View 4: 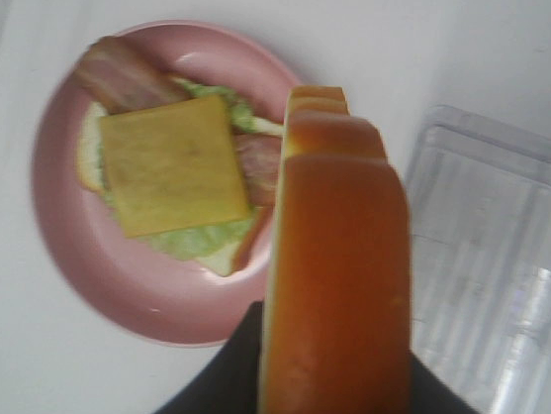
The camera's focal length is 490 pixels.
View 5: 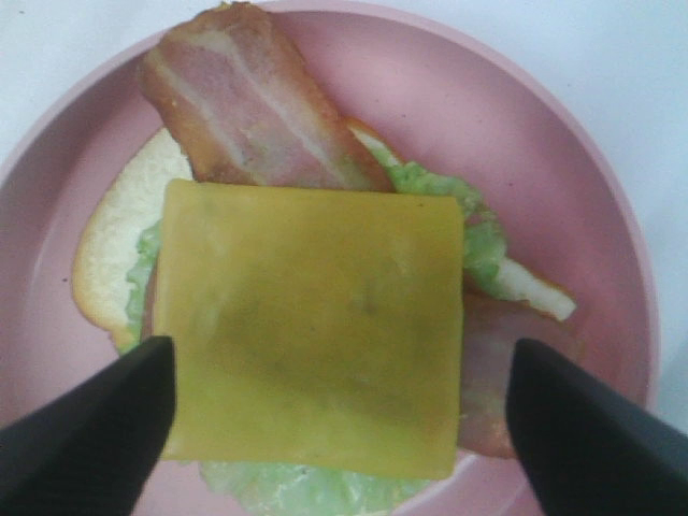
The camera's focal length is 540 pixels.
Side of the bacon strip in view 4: left.
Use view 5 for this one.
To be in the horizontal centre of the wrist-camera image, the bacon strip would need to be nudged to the right.
